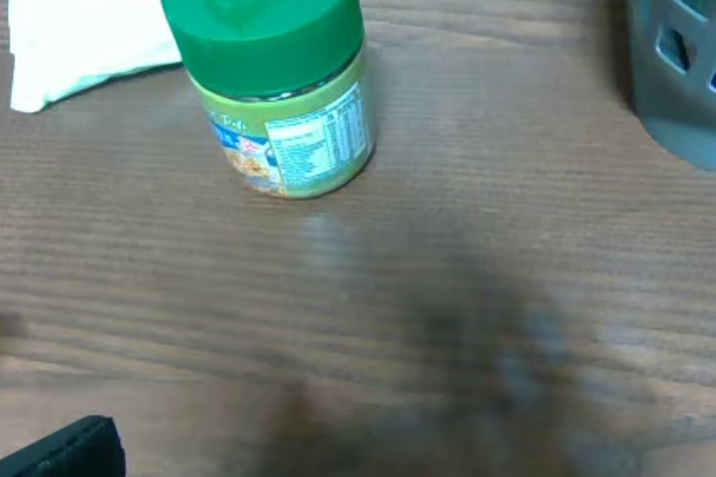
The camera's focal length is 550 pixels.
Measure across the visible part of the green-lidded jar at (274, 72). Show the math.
True span ≈ 6.1 cm
Endpoints: (193, 80), (365, 65)
Span in the image = sqrt((365 - 193)^2 + (80 - 65)^2) = 173 px
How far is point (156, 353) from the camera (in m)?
0.204
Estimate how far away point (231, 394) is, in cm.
19.4
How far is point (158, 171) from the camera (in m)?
0.250
